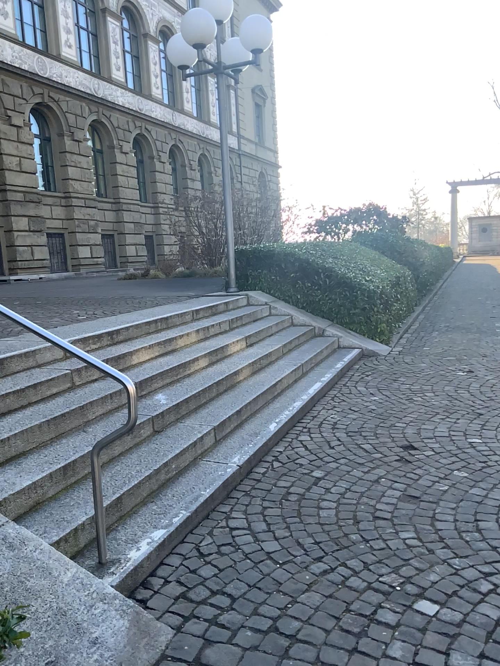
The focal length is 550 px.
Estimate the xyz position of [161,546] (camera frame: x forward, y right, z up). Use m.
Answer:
(2.78, -0.44, -1.11)

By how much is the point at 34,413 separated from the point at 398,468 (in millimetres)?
2425

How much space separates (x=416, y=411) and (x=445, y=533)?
2103 millimetres

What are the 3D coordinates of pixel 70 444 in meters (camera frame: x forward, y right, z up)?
(3.30, -1.06, -0.71)

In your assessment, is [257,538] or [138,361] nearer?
[257,538]

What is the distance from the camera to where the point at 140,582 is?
2529mm

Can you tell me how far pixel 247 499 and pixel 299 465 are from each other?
2.05ft

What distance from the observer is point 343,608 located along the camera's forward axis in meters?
2.33

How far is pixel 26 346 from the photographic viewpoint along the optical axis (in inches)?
170

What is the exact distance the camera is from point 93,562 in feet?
8.41

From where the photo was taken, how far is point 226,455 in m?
3.84

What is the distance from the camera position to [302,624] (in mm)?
2256

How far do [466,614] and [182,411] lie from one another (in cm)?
254

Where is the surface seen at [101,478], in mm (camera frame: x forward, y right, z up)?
(3160, -841, -875)

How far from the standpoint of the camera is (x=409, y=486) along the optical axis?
347 centimetres

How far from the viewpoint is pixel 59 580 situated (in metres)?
2.30

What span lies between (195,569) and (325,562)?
0.63m

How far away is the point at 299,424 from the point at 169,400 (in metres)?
1.14

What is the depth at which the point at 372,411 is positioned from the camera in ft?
16.3
